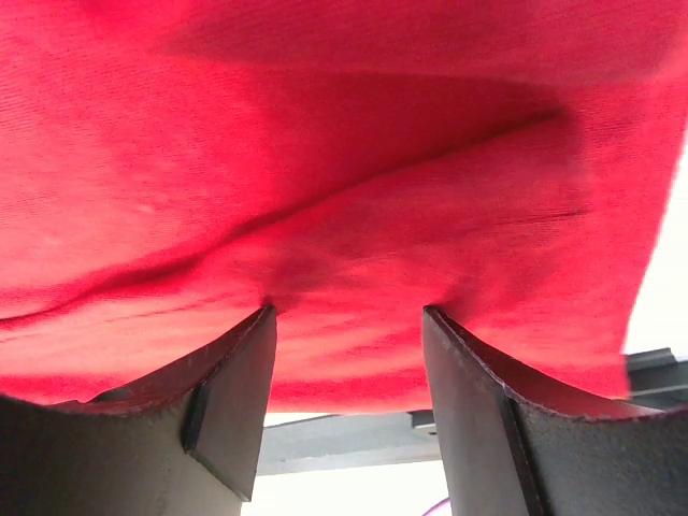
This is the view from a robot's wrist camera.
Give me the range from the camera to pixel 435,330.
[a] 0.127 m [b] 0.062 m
a
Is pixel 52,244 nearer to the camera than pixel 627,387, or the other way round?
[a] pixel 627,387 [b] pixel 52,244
b
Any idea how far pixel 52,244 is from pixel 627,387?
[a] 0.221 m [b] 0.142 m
a
